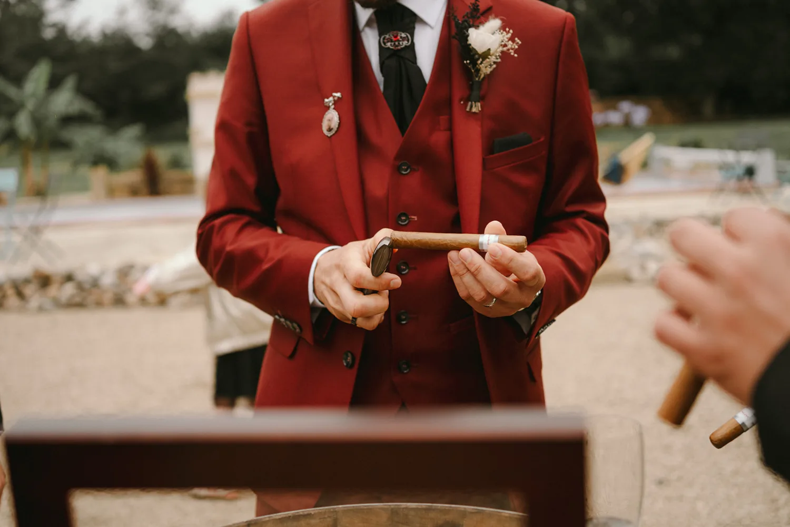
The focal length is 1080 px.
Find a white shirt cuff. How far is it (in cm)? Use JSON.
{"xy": [311, 275], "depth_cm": 139.0}
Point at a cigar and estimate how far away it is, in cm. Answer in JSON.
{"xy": [437, 244], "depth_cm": 123.5}
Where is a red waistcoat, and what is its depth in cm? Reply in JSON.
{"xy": [427, 288], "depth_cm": 142.8}
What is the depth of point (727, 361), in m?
0.887
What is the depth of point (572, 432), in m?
0.846
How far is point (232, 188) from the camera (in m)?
1.475
